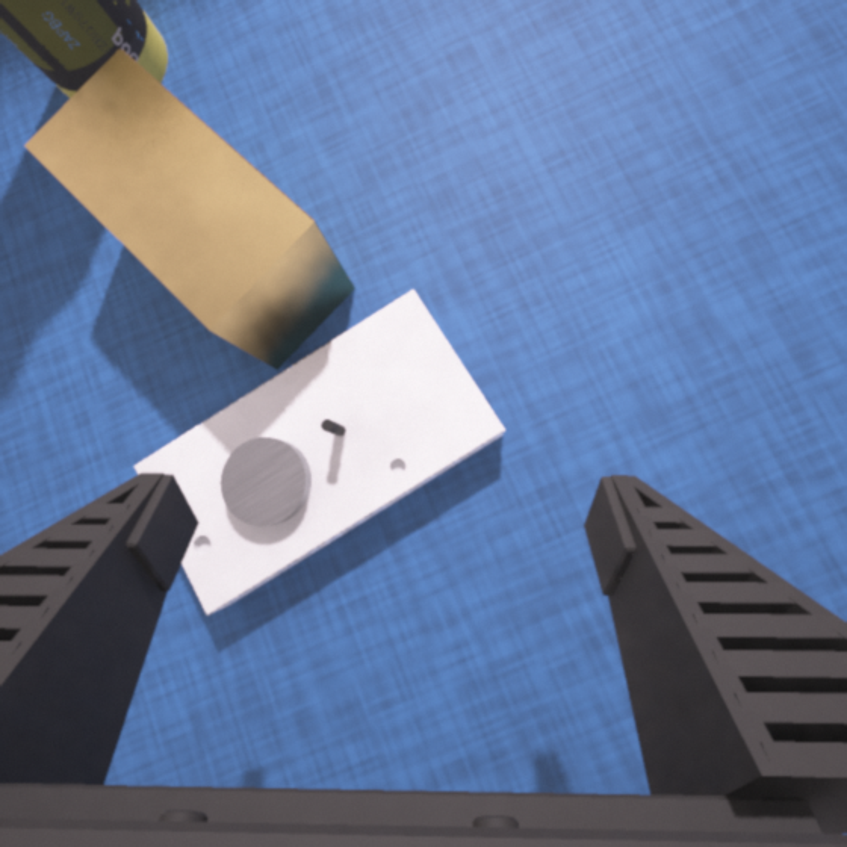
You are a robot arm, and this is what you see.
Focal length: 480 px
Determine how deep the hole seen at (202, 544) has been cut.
approx. 4 mm
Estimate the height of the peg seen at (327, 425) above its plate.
approx. 17 mm
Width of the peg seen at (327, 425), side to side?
approx. 4 mm
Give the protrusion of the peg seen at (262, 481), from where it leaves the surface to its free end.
approx. 7 mm
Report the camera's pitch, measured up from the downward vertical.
approx. 10°
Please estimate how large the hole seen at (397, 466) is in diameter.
approx. 6 mm
